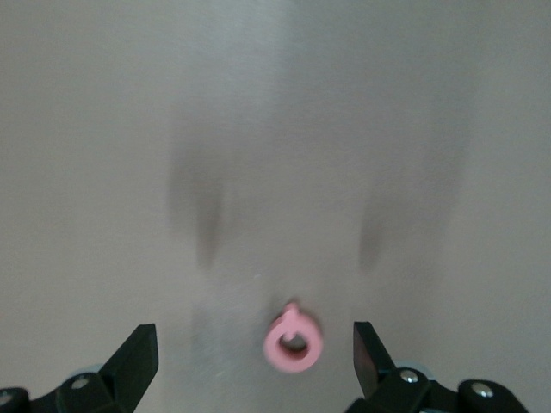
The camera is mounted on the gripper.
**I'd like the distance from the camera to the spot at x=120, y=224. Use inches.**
Approx. 7.7 inches

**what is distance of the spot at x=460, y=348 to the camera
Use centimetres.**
Approx. 19.9 centimetres

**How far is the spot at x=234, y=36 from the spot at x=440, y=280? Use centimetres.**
Approx. 17.9 centimetres

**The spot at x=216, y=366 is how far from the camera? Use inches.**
Approx. 8.1 inches

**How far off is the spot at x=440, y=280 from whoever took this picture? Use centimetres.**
Approx. 19.2 centimetres

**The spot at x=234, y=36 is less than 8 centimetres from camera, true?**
Nope

